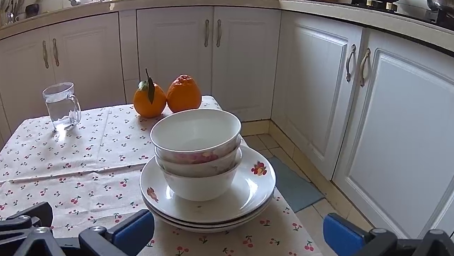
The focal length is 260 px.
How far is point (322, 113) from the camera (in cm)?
110.5
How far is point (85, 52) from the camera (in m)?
1.041
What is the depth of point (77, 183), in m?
0.371
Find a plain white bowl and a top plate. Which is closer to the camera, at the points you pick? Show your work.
Plain white bowl: pixel (214, 167), depth: about 29.1 cm
Top plate: pixel (253, 183), depth: about 36.7 cm
Depths: 29.1 < 36.7
Answer: plain white bowl
